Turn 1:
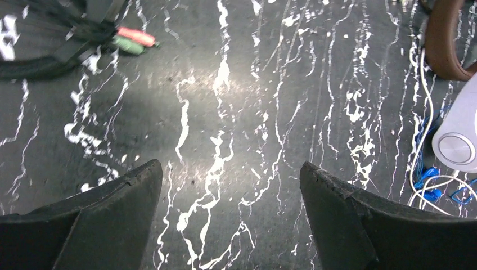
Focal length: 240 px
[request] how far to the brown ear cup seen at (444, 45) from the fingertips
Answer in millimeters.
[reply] 362 millimeters
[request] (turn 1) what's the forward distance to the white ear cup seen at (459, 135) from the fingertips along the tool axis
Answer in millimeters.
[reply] 137 millimeters
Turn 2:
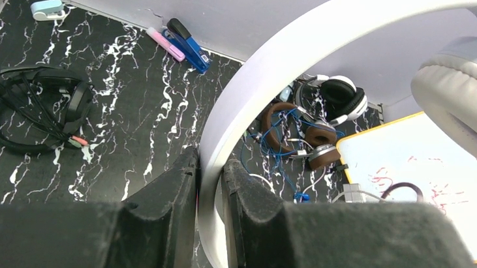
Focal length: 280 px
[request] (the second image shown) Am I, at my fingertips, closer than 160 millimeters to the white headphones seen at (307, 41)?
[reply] Yes
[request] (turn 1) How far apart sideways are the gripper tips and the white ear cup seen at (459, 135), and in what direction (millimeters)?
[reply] Right 320 millimeters
